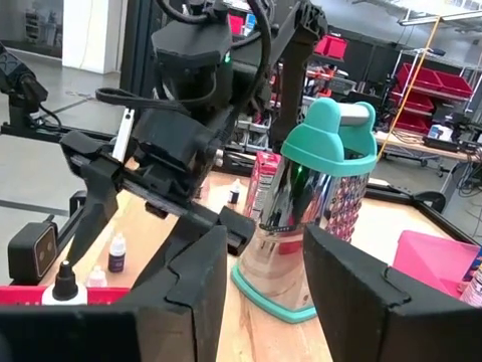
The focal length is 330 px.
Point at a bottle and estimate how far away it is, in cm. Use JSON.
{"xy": [117, 245], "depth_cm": 37.7}
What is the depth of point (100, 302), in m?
0.282
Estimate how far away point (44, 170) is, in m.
2.466
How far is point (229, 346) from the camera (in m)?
0.327
